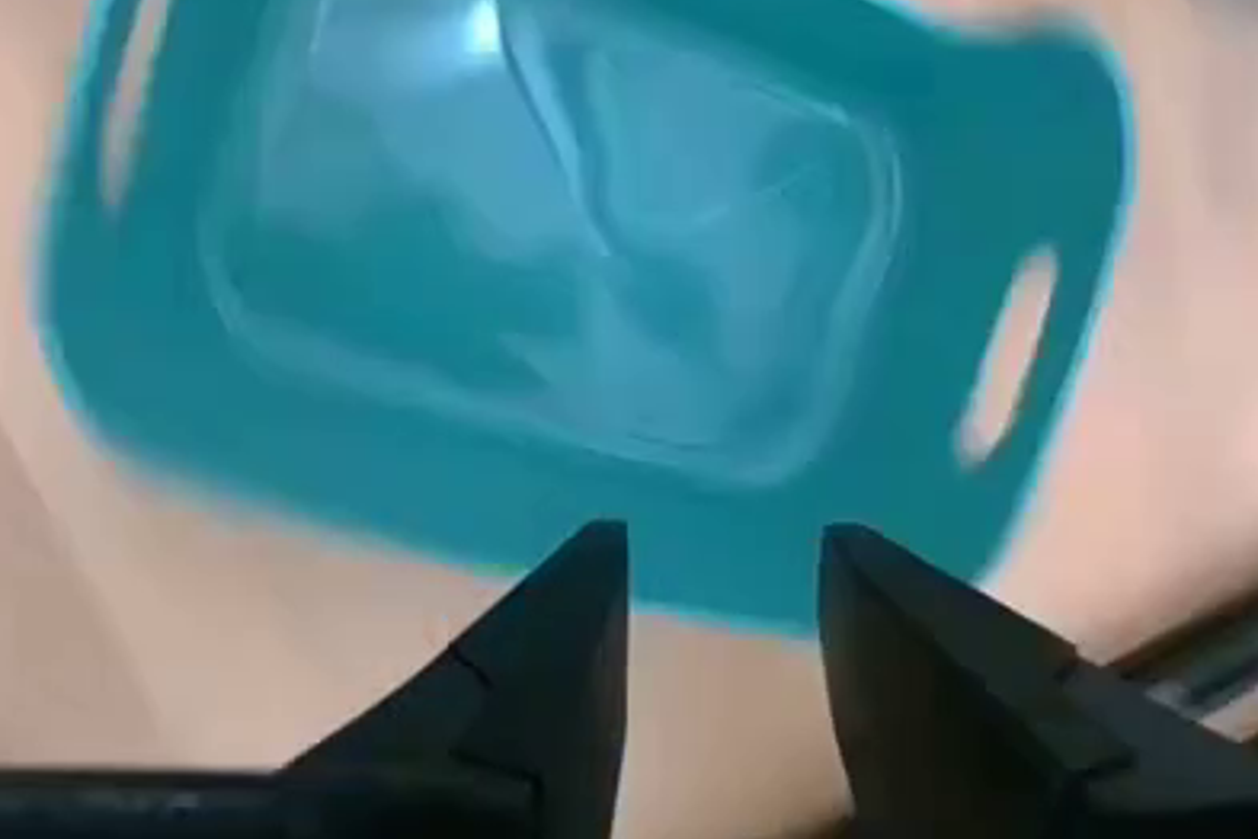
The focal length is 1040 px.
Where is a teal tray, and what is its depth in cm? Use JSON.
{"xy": [552, 209], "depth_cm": 27.2}
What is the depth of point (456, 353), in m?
0.271
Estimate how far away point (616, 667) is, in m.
0.084
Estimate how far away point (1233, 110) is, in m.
0.323
